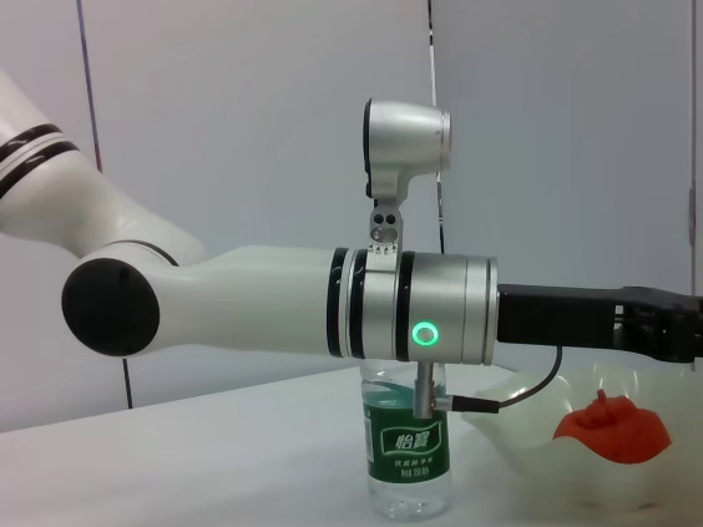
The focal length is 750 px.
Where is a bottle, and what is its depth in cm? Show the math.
Position in the image: (405, 447)
Opposite edges: (366, 442), (446, 436)
Size in pixels = √((446 - 366)² + (442 - 436)²) = 80 px
Real size ≈ 5.5 cm
Depth = focal length · real size / size in pixels = 750 · 5.5 / 80 = 51.6 cm
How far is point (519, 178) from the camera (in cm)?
83.3
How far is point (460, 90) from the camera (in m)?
0.907
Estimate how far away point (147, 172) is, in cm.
83.4
